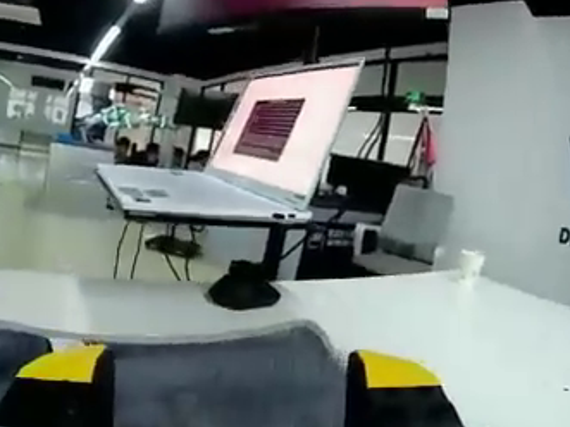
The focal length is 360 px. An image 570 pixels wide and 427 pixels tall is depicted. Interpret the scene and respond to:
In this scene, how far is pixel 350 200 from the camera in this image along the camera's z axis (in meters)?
2.845

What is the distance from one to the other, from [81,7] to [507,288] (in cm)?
511.7

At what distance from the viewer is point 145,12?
12.574ft

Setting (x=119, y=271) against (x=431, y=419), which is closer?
(x=431, y=419)

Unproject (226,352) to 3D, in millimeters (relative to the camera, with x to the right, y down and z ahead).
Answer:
(-52, 135, 331)

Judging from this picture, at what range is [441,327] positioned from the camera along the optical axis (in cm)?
52.7

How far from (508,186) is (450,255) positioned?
676 millimetres

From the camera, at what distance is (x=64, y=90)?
5026 mm

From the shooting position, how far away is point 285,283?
23.73 inches

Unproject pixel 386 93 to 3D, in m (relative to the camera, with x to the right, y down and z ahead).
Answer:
(1.200, -1.329, 3.897)

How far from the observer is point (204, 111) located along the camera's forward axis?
2821 millimetres

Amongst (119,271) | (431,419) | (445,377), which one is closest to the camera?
(431,419)

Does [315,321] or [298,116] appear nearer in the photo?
[315,321]

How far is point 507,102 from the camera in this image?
2260 millimetres

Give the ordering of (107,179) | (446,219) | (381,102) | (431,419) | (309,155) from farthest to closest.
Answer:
(381,102)
(446,219)
(309,155)
(107,179)
(431,419)

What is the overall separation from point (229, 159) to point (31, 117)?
19.566 ft

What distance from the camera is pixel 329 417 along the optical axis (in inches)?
10.50

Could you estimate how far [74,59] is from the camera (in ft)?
16.306

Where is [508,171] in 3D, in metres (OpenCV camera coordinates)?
(1.652, -0.266, 2.280)

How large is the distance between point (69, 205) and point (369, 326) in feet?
12.123

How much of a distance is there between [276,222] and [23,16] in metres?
5.411

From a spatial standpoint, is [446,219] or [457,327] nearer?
[457,327]

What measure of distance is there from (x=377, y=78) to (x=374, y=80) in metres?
0.051
